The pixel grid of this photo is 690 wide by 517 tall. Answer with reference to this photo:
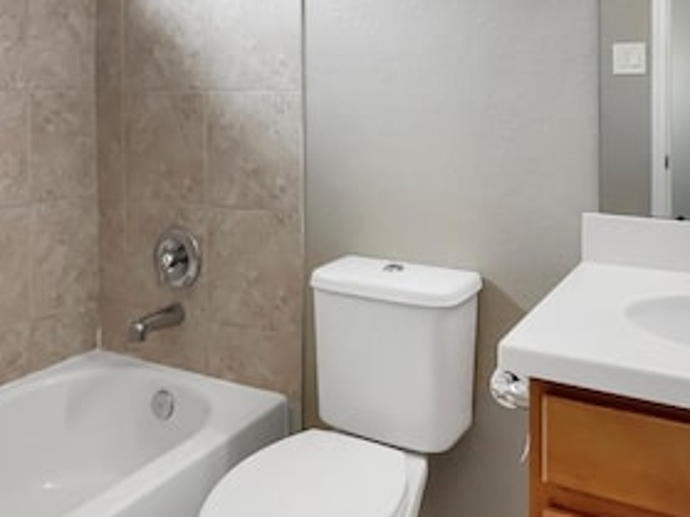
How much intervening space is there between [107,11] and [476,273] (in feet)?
4.72

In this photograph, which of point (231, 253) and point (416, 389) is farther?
point (231, 253)

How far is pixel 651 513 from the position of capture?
37.6 inches

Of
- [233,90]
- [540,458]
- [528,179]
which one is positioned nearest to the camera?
[540,458]

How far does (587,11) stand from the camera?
58.1 inches

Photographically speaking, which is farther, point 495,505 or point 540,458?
point 495,505

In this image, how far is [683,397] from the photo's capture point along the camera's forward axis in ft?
2.88

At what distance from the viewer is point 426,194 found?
5.68ft

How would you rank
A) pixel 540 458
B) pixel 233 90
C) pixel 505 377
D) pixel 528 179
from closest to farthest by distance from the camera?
1. pixel 540 458
2. pixel 505 377
3. pixel 528 179
4. pixel 233 90

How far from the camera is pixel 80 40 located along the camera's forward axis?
7.28 feet

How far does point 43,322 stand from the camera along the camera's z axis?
2216mm

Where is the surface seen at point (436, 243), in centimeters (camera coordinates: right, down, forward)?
(23, -4, 173)

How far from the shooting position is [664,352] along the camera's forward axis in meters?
0.96

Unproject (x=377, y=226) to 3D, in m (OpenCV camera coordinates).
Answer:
(0.09, -0.09, 1.81)

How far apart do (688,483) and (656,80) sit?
86 centimetres

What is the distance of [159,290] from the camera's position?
7.34ft

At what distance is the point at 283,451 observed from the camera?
1.59 metres

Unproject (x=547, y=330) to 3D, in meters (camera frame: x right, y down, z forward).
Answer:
(0.31, 0.11, 1.06)

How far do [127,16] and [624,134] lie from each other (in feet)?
5.04

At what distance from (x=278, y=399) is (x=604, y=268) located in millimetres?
968

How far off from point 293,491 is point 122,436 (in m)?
0.96

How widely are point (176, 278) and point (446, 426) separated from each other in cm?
94

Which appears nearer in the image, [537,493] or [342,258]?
[537,493]
